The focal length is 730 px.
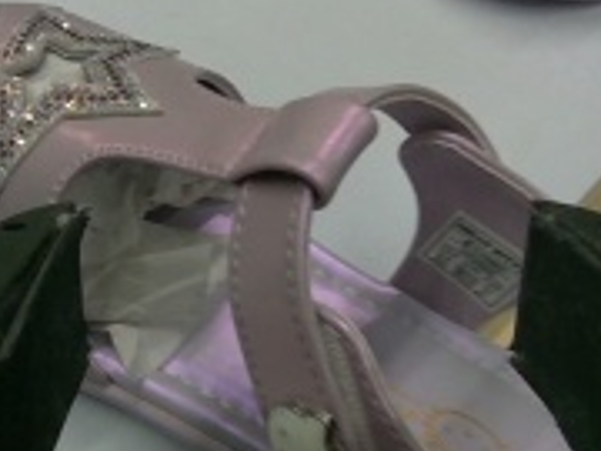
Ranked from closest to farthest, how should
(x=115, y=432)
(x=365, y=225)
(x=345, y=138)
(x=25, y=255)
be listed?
(x=25, y=255)
(x=345, y=138)
(x=115, y=432)
(x=365, y=225)

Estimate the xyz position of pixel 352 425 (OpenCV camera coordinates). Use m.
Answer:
(0.007, 0.027, 0.101)

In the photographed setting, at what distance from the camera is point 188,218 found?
0.145 meters

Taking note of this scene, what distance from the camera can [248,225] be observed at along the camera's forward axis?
3.76 inches

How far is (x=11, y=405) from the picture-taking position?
70 millimetres

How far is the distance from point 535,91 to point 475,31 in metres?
0.030

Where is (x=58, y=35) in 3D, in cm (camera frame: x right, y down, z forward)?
(-5.0, -3.9, 14.4)

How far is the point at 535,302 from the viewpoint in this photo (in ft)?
0.307

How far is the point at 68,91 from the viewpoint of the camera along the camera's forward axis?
13.1cm

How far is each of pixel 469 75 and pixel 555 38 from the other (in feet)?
0.131

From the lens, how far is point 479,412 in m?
0.153

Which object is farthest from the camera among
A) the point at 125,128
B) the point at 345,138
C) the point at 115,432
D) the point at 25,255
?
the point at 115,432

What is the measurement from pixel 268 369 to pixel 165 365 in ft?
0.165

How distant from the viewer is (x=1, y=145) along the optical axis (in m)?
0.125

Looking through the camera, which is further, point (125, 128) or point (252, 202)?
point (125, 128)

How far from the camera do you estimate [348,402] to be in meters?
0.101

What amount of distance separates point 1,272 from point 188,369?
70 millimetres

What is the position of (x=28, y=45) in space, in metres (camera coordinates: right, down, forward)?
(-0.055, -0.036, 0.141)

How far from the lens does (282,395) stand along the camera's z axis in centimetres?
10.1

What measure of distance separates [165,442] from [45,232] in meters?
0.079

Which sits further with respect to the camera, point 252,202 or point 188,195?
point 188,195

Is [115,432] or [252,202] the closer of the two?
[252,202]

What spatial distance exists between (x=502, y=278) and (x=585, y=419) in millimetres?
58
